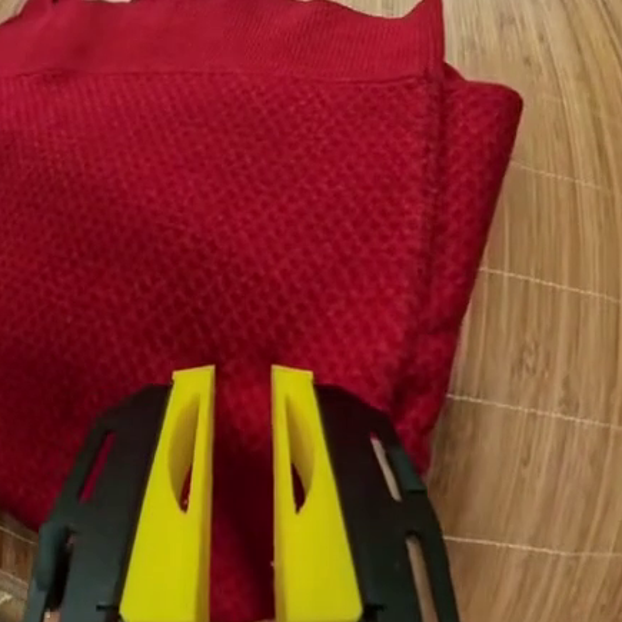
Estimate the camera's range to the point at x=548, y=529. 16.9 centimeters
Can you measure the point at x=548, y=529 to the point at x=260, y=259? 19.5 centimeters
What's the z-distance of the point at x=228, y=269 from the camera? 16.6 centimeters
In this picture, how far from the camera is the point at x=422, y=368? 16.1 centimeters
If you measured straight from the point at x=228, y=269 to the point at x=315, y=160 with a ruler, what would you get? 6.5 centimeters
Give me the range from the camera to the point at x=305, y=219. 17.3 centimeters
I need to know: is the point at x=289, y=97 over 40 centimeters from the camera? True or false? false
